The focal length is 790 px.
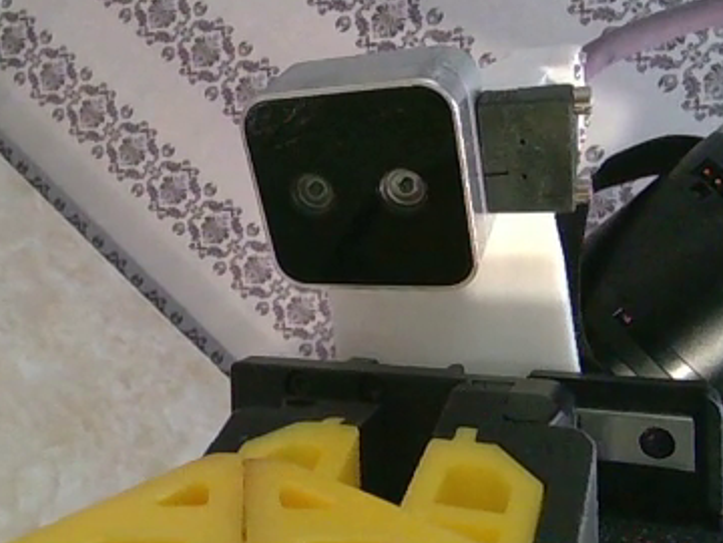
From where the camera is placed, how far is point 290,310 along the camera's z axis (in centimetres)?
80.0

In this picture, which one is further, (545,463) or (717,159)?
(717,159)

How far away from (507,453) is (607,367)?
3.76 inches

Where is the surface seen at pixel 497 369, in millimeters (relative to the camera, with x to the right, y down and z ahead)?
(27, 20, 173)

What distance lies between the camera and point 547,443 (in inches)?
5.19

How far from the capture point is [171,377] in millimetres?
697

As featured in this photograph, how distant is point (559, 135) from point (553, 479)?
0.055 m

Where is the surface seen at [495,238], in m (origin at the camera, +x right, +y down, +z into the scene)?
(0.025, -0.007, 0.156)

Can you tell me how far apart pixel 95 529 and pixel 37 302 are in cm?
61.5

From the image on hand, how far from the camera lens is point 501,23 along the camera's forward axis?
2.252 ft

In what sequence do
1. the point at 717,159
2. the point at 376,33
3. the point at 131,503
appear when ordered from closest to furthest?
the point at 131,503 → the point at 717,159 → the point at 376,33

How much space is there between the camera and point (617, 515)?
157 millimetres

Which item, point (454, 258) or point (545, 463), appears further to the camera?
point (454, 258)

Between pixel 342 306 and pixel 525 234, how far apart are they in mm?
43

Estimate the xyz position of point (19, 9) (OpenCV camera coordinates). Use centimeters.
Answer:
(-35.9, -27.6, 77.2)

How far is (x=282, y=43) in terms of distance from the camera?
728 millimetres

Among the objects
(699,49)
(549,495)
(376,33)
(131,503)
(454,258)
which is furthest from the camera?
(376,33)

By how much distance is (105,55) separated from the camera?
30.19 inches

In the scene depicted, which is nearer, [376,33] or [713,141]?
[713,141]

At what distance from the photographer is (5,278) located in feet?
2.054

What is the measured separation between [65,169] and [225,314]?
0.767 ft

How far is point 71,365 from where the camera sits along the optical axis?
2.014 ft

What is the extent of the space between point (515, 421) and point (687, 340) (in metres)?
0.093
